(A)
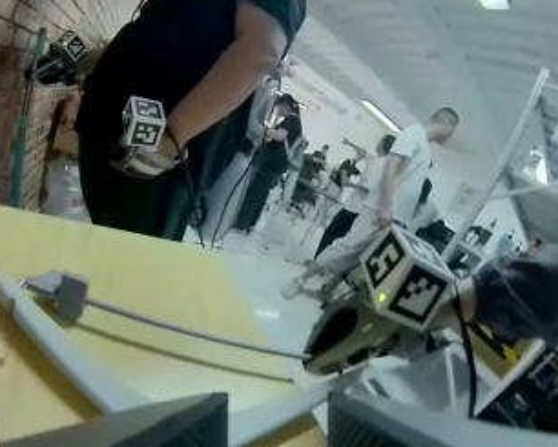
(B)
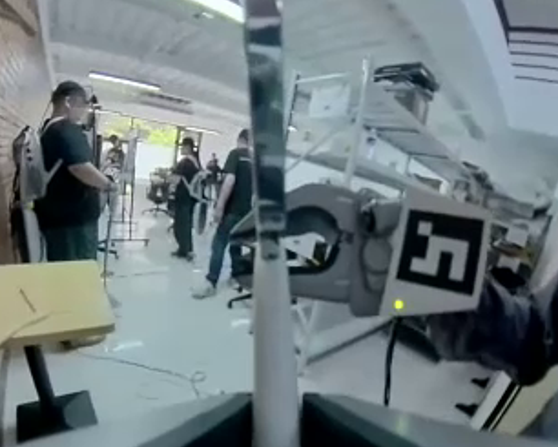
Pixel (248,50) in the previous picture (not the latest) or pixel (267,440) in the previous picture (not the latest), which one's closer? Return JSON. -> {"value": "pixel (267,440) in the previous picture (not the latest)"}
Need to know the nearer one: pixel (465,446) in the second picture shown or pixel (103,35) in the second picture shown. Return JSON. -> {"value": "pixel (465,446) in the second picture shown"}
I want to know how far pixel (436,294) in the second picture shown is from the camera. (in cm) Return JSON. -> {"value_cm": 16.5}
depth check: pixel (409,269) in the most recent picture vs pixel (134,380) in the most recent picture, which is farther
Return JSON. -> {"value": "pixel (134,380) in the most recent picture"}
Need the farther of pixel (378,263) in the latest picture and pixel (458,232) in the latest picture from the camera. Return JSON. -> {"value": "pixel (378,263) in the latest picture"}
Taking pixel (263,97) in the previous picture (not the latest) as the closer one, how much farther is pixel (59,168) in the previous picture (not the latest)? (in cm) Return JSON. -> {"value_cm": 51.3}
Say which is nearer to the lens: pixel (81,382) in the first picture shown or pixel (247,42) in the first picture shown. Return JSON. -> {"value": "pixel (81,382) in the first picture shown"}
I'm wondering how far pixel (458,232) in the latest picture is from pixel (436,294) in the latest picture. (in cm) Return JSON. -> {"value_cm": 4.4}
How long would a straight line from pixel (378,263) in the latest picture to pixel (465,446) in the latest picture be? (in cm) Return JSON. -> {"value_cm": 15.2}
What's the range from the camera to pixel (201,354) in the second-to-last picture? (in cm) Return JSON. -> {"value_cm": 27.0}
